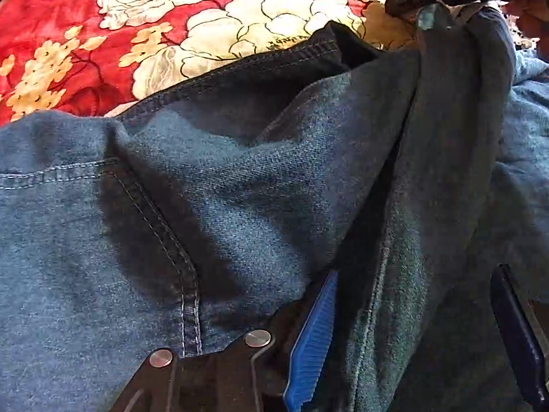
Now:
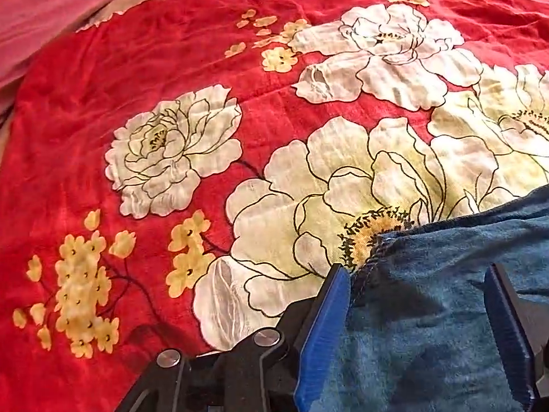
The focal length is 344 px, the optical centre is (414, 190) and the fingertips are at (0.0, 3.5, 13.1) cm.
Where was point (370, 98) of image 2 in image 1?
out of view
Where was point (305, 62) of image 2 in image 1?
out of view
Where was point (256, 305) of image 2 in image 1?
[186, 72]
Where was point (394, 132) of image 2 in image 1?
[334, 4]
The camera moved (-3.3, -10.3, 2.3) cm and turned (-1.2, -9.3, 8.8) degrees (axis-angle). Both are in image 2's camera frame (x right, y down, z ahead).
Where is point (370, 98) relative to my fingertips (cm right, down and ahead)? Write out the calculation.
Match in image 1: out of view, so can't triangulate
Estimated depth ≈ 22.8 cm
Right of the camera ≈ -3.0 cm
Down from the camera ≈ -6.3 cm
Offset = (right, down, depth) - fingertips = (-3.0, -6.3, 22.8) - (0.0, 3.5, 13.1) = (-3.0, -9.8, 9.7) cm
Would the fingertips close on that exact spot? no
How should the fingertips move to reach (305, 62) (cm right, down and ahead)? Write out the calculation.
Match in image 1: out of view, so can't triangulate
Estimated depth ≈ 24.3 cm
Right of the camera ≈ -8.4 cm
Down from the camera ≈ -9.9 cm
Offset = (right, down, depth) - fingertips = (-8.4, -9.9, 24.3) - (0.0, 3.5, 13.1) = (-8.4, -13.4, 11.2) cm
Would the fingertips close on that exact spot? no
